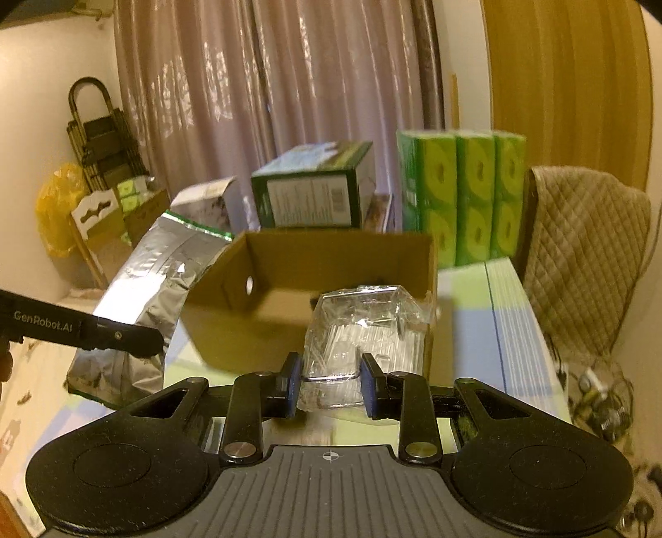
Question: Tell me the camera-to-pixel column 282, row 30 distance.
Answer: About 111.8cm from the camera.

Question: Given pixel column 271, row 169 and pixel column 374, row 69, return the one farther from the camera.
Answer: Farther: pixel column 374, row 69

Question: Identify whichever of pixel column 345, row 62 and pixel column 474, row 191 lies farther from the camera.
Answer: Pixel column 345, row 62 is further.

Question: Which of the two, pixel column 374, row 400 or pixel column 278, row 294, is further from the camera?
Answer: Pixel column 278, row 294 is the more distant one.

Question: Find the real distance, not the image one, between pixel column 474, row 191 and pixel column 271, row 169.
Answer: approx 38.2cm

